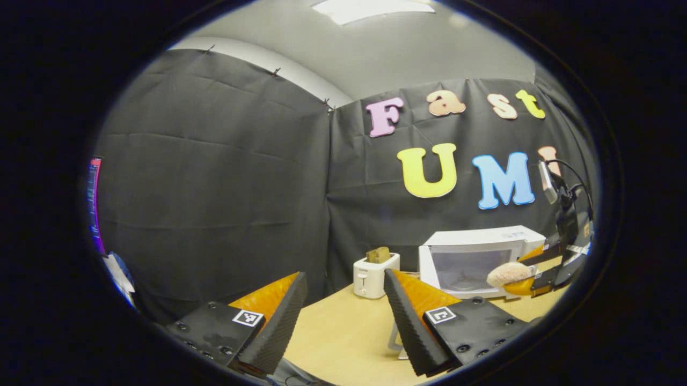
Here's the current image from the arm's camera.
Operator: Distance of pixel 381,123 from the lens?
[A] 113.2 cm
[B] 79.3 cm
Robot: A
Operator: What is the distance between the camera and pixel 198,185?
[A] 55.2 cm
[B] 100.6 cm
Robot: A
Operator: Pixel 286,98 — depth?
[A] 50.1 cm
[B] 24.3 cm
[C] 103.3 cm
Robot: C
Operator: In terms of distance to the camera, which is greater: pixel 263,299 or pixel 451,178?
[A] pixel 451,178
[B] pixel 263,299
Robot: A
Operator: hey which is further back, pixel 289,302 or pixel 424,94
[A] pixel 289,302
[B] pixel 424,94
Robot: B
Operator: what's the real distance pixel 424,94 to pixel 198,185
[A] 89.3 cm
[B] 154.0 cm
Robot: B
